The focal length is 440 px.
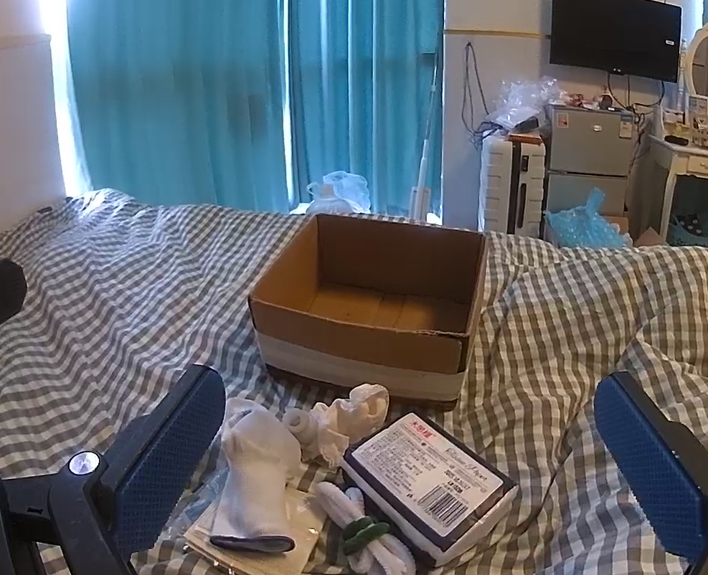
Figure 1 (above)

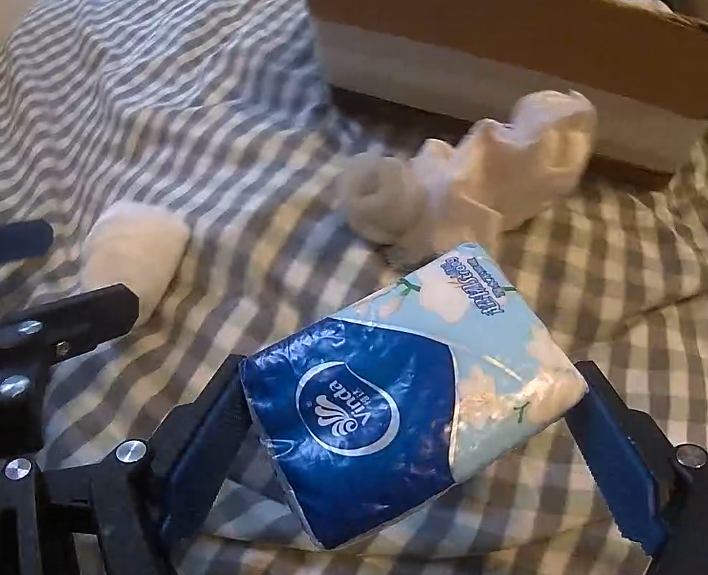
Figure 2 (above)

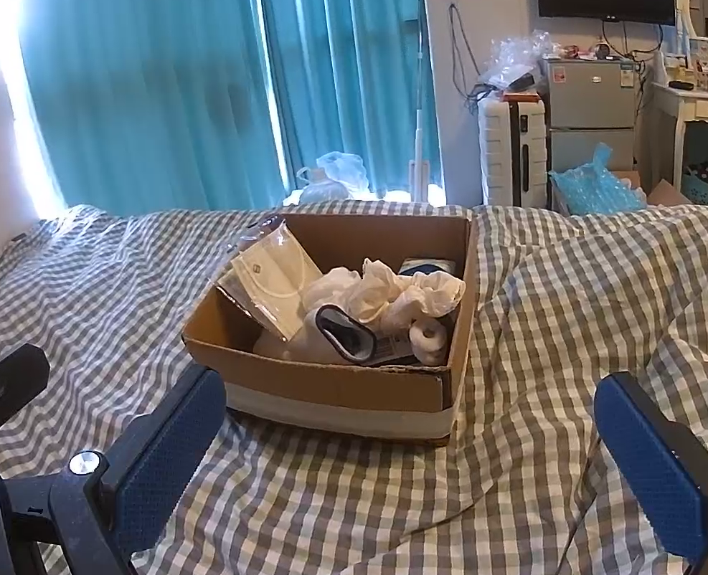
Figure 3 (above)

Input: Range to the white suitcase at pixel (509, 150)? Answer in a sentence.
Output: The estimated depth of the white suitcase at pixel (509, 150) from the camera is 1.71 metres.
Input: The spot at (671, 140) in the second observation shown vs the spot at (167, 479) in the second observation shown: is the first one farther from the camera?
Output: yes
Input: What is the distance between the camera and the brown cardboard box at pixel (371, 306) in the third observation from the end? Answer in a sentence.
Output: The depth of the brown cardboard box at pixel (371, 306) in the third observation from the end is 0.57 metres.
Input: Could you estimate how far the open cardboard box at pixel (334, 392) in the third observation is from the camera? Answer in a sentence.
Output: From the lens, the open cardboard box at pixel (334, 392) in the third observation is about 0.32 metres away.
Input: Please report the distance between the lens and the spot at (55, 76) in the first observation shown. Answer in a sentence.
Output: The range from the camera to the spot at (55, 76) in the first observation shown is 0.91 metres.
